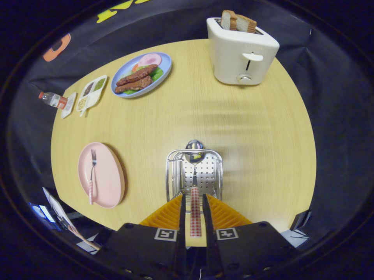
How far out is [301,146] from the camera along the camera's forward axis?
219 millimetres

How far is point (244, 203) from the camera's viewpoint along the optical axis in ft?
0.741

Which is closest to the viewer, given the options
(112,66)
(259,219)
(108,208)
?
(259,219)

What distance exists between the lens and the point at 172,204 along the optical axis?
110 millimetres

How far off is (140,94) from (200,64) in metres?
0.201

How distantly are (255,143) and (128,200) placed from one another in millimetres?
354

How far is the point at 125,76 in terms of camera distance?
29.6 cm

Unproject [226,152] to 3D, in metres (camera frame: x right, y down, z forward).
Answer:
(0.081, 0.031, 0.254)

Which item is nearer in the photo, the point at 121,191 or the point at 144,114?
the point at 121,191

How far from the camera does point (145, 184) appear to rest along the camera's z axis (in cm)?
27.3

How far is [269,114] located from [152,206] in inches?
15.29

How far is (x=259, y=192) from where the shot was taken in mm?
224

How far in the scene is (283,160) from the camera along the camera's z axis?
22.6 cm

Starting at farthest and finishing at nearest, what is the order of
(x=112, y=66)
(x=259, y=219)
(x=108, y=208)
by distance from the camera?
1. (x=112, y=66)
2. (x=108, y=208)
3. (x=259, y=219)

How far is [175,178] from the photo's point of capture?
253 mm

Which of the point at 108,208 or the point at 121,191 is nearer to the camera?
the point at 121,191

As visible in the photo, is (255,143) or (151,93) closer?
(255,143)

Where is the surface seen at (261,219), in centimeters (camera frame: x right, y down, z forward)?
(18.1, 23.0, 20.4)

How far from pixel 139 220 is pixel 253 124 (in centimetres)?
41.0

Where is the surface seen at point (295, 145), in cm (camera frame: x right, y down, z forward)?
(27.0, 1.6, 22.4)

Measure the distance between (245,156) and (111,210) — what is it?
16.43 inches

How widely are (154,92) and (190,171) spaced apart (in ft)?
0.817

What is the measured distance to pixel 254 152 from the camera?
9.58 inches
